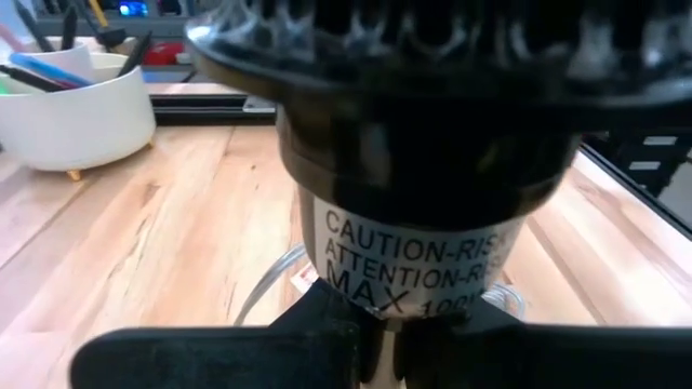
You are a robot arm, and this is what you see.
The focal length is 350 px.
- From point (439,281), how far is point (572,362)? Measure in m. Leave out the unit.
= 0.027
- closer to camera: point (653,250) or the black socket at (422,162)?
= black socket at (422,162)
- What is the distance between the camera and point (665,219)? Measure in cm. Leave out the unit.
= 31.3
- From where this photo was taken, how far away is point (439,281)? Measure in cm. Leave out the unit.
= 6.3
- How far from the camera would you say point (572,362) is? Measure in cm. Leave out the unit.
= 3.6
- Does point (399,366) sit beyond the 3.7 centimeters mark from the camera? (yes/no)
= yes
